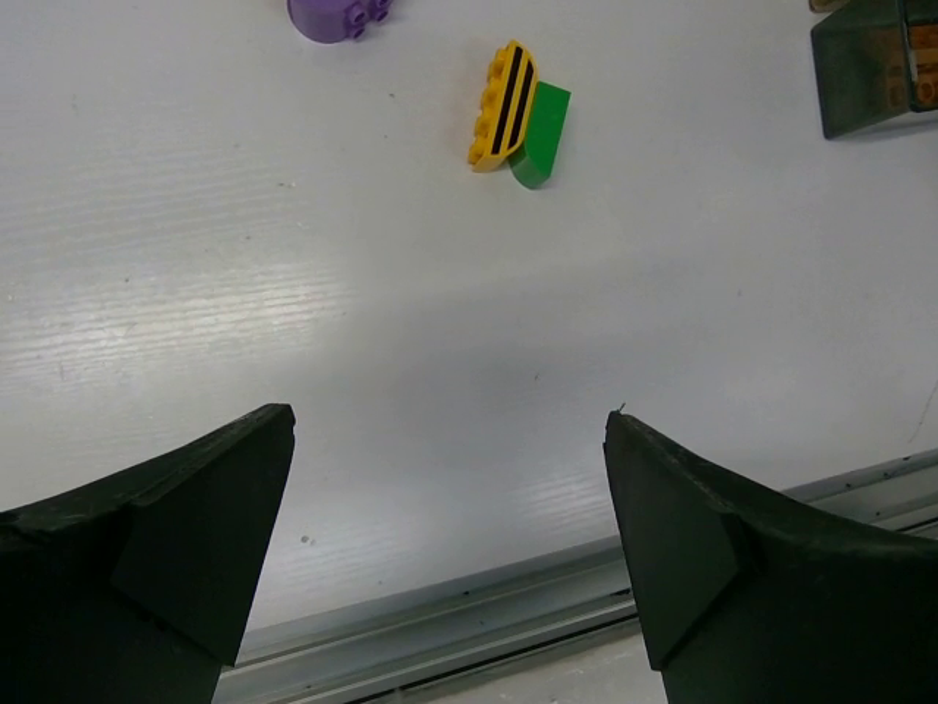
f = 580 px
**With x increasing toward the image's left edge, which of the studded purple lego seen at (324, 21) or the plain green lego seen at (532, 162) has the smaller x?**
The plain green lego

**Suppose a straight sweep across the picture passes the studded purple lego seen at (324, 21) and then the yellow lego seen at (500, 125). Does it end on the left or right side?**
Right

